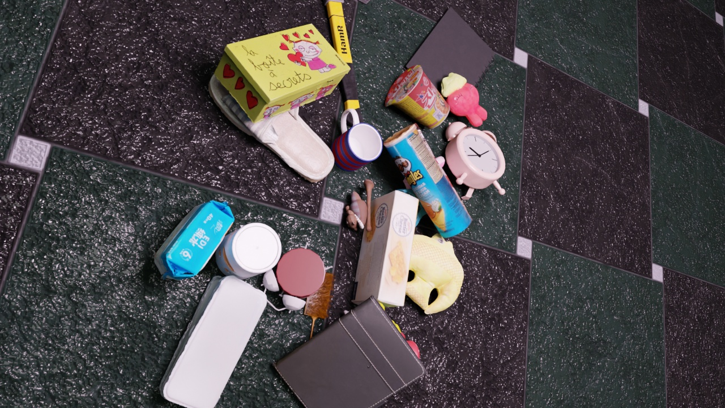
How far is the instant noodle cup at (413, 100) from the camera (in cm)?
110.2
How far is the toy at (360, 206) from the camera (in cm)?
100.2
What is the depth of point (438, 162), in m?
1.071
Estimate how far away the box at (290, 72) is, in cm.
92.2
